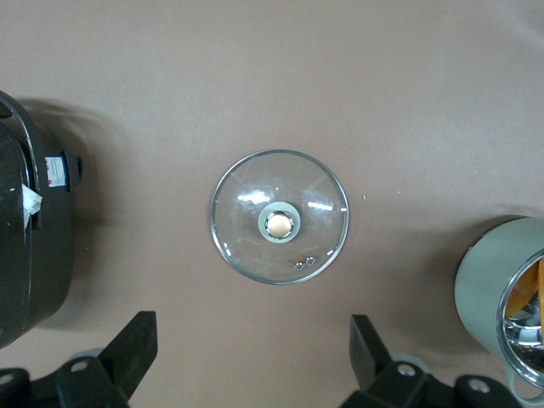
Q: The lid located at [280, 212] width? Answer in a sentence.
A: The real-world width of the lid located at [280, 212] is close to 24.0 centimetres.
Q: How far does the lid located at [280, 212] lie from the point of view of this shot? Answer in a sentence.
A: The estimated depth of the lid located at [280, 212] from the camera is 52.7 centimetres.
